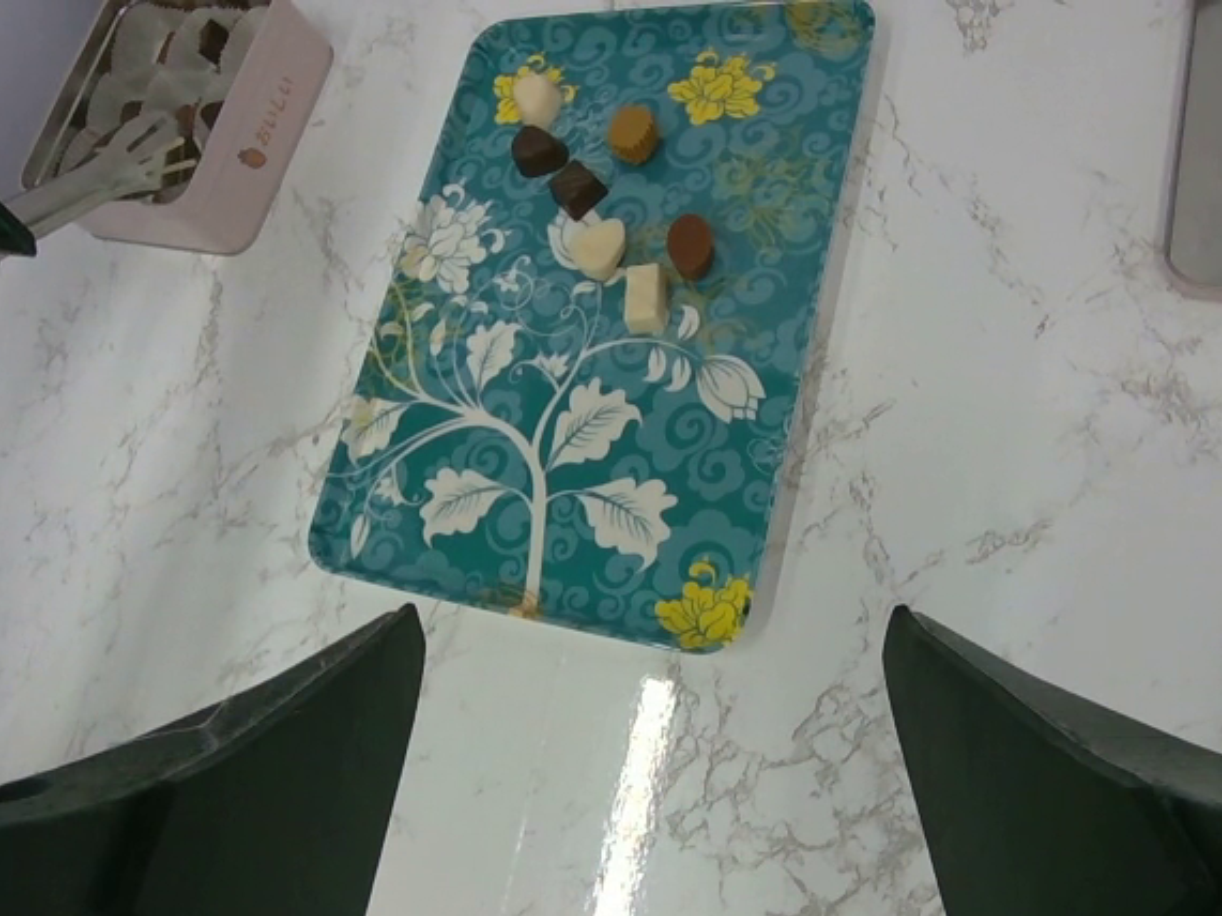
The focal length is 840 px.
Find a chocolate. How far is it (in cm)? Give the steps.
Pixel: (538, 155)
Opposite edges: (515, 139), (558, 168)
Size in pixels = √((558 − 515)² + (168 − 139)²) = 52 px
Actual size ≈ 3.1 cm
Distance = focal length × actual size / size in pixels = 840 × 3.1 / 52 = 50.1 cm
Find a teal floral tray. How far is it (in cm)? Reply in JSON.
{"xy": [566, 469], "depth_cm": 45.4}
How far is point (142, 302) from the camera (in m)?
0.611
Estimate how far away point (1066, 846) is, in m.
0.084
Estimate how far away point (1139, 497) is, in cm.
36.4
